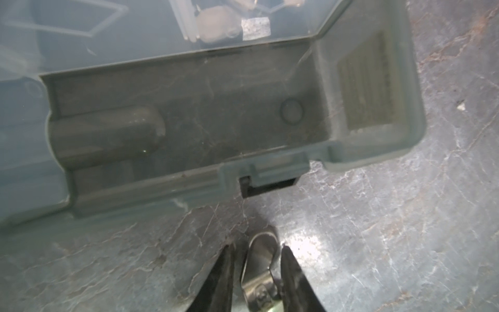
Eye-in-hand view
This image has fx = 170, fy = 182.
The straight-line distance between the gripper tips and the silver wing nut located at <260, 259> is 0.7 cm.
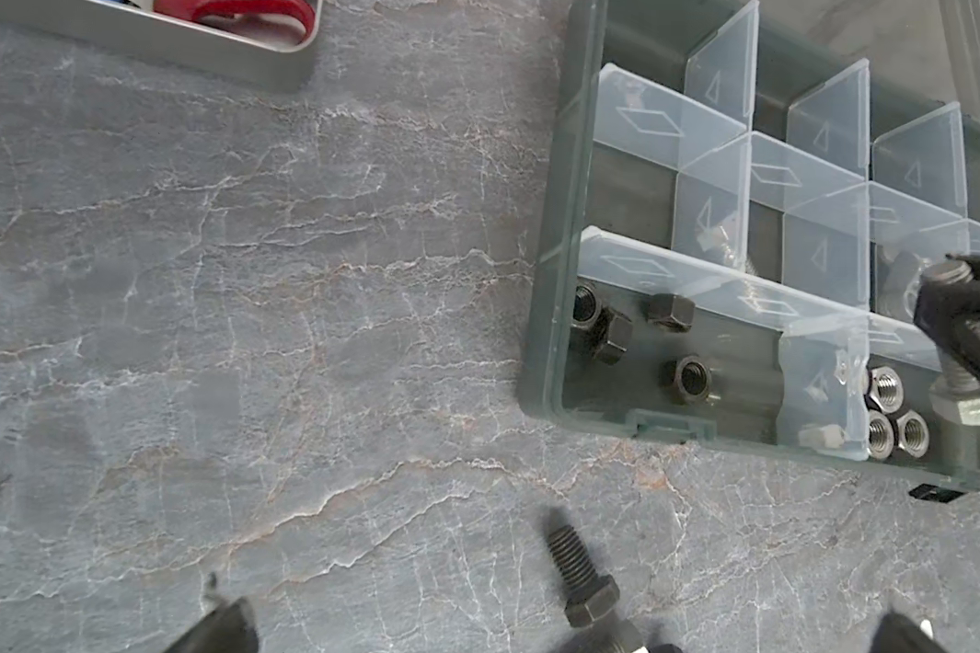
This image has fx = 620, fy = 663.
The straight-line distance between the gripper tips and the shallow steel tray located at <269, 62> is 20.6 cm.
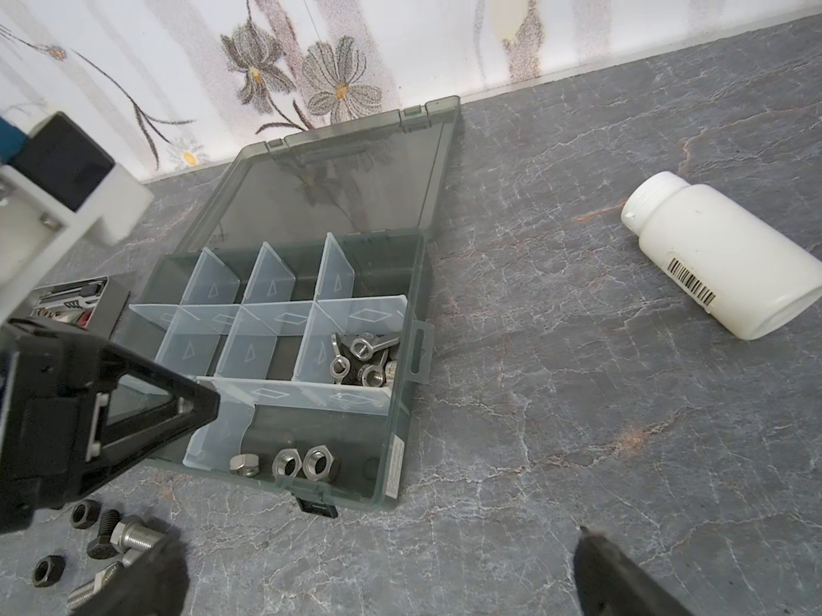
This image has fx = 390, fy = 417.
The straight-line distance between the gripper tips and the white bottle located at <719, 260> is 25.2 cm.
